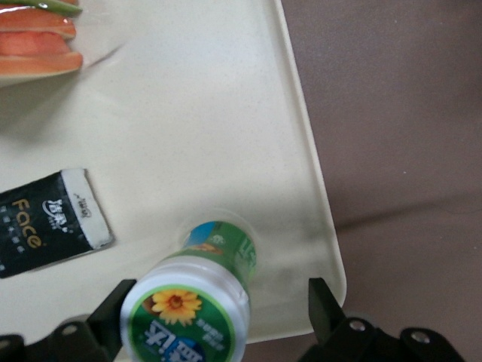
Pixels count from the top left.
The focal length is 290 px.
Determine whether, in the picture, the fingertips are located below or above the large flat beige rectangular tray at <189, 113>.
below
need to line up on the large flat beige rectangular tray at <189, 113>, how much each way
3 cm left, then 9 cm up
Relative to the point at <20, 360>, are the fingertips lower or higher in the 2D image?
higher
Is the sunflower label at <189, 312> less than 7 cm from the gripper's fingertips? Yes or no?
yes
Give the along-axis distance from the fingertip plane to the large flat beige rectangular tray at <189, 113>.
4 cm
